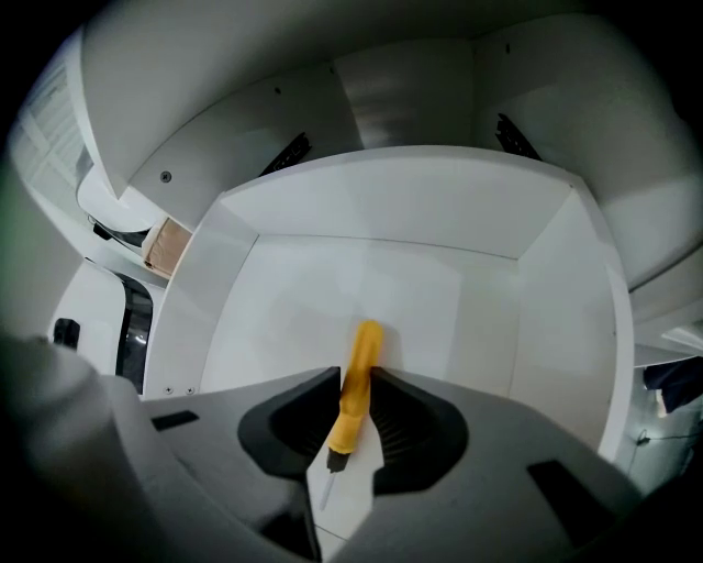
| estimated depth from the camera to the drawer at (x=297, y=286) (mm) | 169 |
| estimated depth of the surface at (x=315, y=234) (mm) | 179 |
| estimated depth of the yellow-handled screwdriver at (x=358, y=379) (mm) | 112 |
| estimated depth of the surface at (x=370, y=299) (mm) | 137 |
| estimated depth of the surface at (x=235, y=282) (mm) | 211 |
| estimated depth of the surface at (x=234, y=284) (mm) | 210 |
